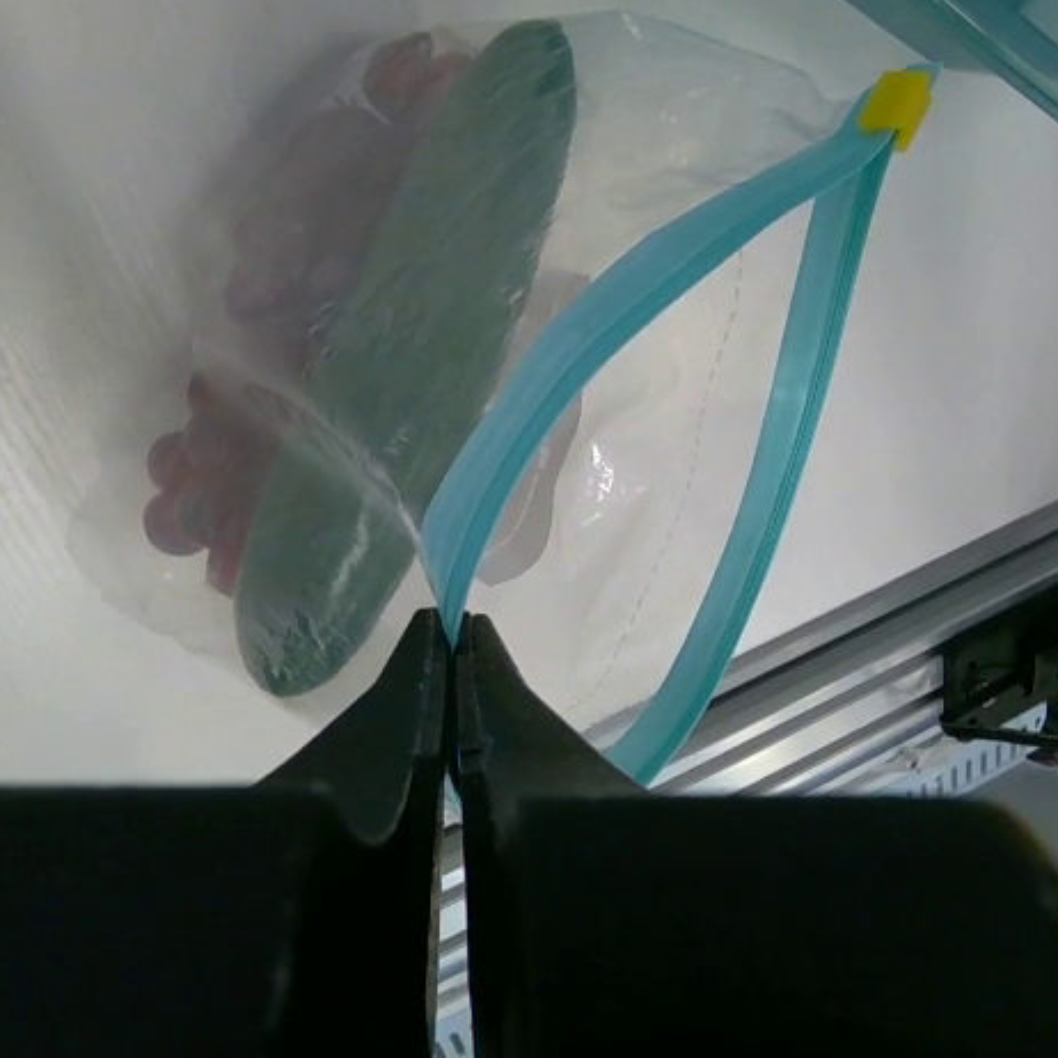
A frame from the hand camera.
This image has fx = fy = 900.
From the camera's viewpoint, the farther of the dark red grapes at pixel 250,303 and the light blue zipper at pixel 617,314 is the dark red grapes.
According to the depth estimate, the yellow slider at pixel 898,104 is 6.9 in from the camera.
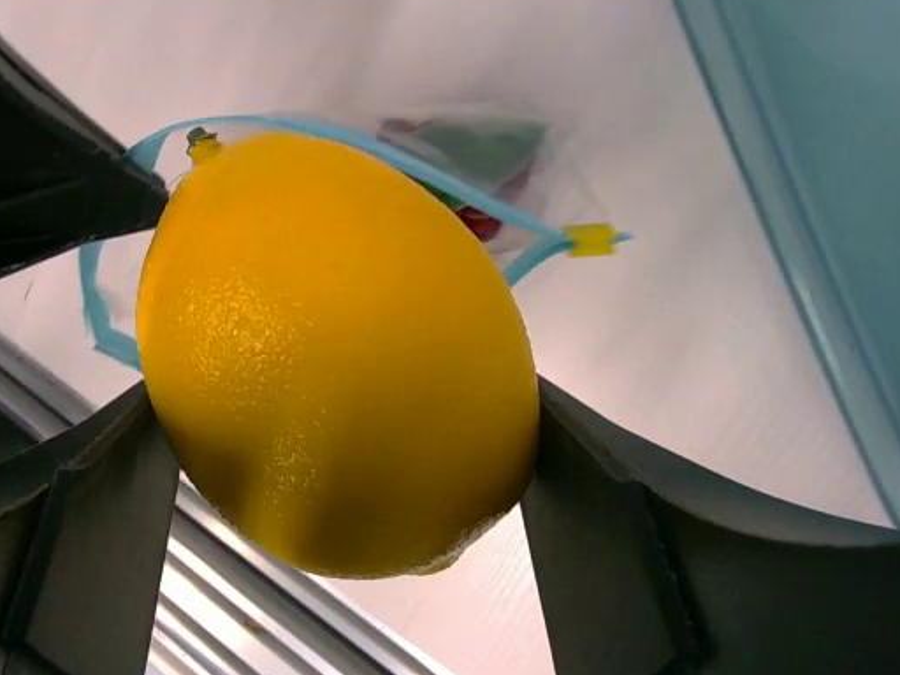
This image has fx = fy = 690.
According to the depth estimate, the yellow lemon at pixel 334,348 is 4.2 in from the camera.
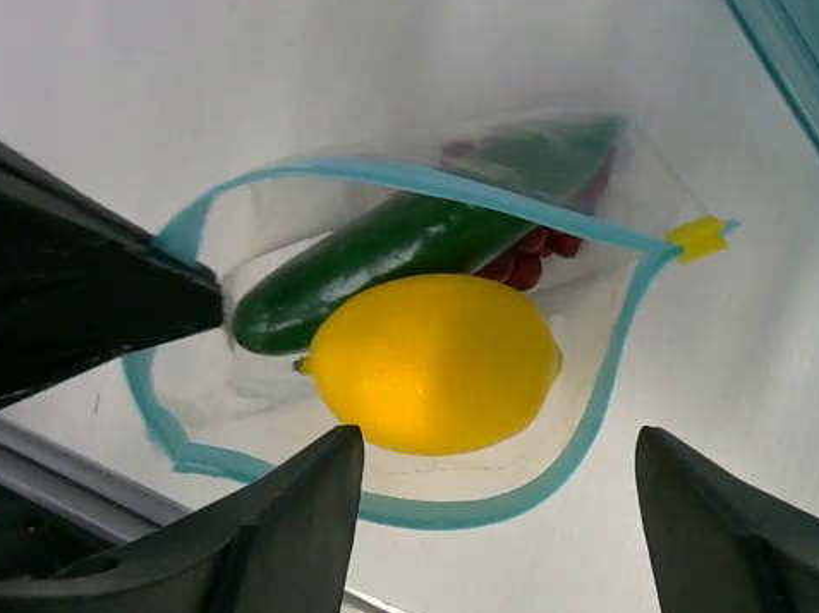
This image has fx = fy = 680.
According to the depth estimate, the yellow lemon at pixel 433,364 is 8.2 in from the camera.
